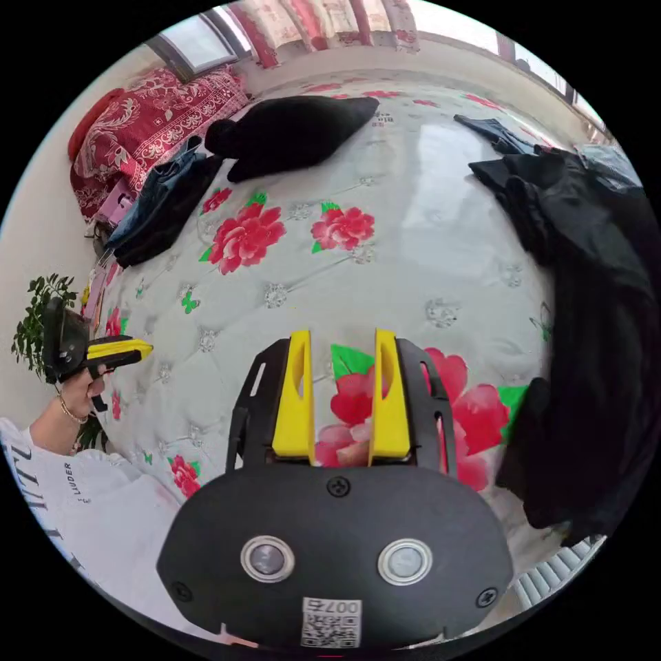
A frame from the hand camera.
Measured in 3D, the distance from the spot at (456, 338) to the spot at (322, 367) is 17.6 cm.
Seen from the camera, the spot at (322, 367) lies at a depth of 24.6 cm.
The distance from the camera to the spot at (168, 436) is 29.2 cm.
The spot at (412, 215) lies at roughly 26.0 cm from the camera.
